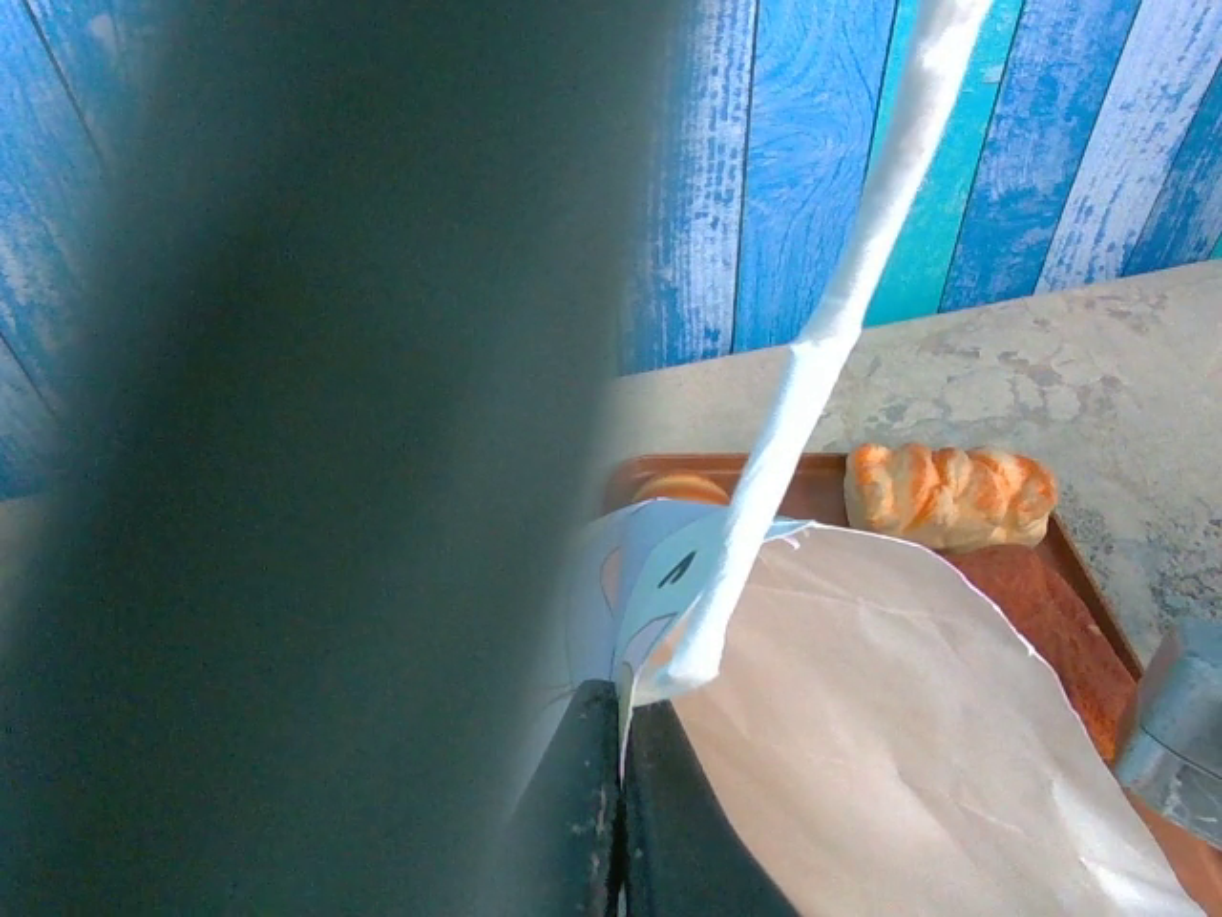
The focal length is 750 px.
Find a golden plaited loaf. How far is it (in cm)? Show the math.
Pixel: (951, 501)
Opposite edges: (844, 492), (1055, 506)
Size in pixels = sqrt((1055 - 844)**2 + (506 - 492)**2) = 211 px
True size ~ 11.1 cm
Distance from the camera = focal length * true size / size in pixels = 750 * 11.1 / 211 = 39.5 cm
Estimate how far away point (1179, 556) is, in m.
0.425
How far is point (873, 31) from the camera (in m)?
0.472
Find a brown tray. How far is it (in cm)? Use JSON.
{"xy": [816, 491], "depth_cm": 46.5}
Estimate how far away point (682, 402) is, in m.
0.540
